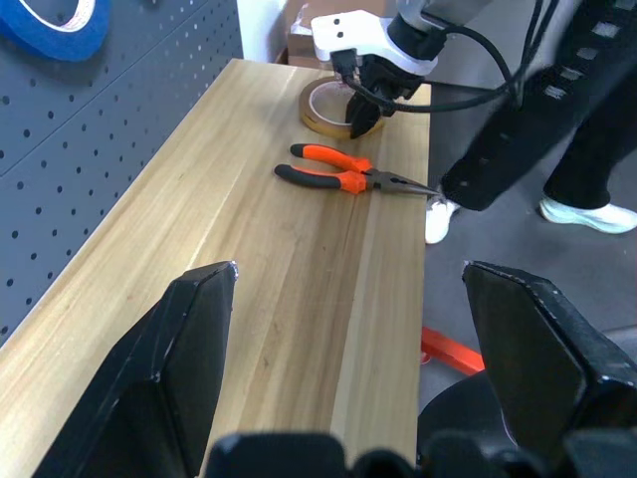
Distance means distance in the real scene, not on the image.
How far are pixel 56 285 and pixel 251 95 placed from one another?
331 millimetres

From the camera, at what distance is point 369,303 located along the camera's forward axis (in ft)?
1.05

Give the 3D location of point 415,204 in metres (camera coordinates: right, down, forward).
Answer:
(0.098, -0.037, 0.398)

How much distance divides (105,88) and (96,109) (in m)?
0.02

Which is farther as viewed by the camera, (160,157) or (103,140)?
(160,157)

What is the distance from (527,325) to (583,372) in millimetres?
14

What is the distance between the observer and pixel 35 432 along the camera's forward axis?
0.24 meters

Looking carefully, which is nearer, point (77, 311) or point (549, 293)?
point (549, 293)

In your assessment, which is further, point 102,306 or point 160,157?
point 160,157

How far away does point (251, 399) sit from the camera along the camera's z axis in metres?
0.27

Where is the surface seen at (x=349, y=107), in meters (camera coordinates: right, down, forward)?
(0.036, -0.155, 0.451)

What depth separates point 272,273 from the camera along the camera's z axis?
334 millimetres

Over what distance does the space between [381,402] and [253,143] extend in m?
0.31

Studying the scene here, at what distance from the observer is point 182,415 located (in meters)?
0.07

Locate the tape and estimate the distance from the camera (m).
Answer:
(321, 109), 0.502 m

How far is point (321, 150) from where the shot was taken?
16.81 inches

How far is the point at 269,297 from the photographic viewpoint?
31.8 cm

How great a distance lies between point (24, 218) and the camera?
274 millimetres
